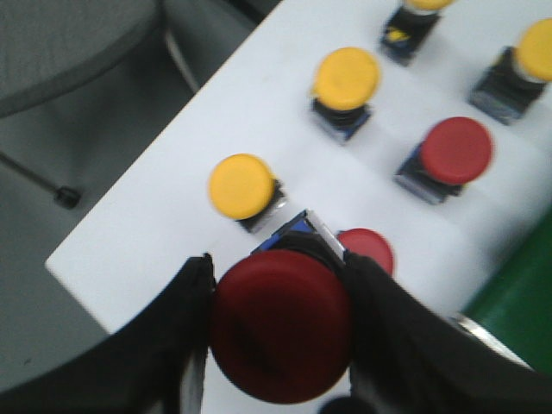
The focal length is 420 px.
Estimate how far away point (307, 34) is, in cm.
33.6
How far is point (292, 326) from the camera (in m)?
0.103
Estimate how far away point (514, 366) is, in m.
0.069
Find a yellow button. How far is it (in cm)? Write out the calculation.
Position in the image: (242, 180)
Edges: (211, 201), (270, 172)
Span in pixels = √((270 − 211)² + (201 − 172)²) = 66 px
Actual span ≈ 3.8 cm
Depth = focal length × actual span ÷ span in pixels = 420 × 3.8 ÷ 66 = 24.2 cm
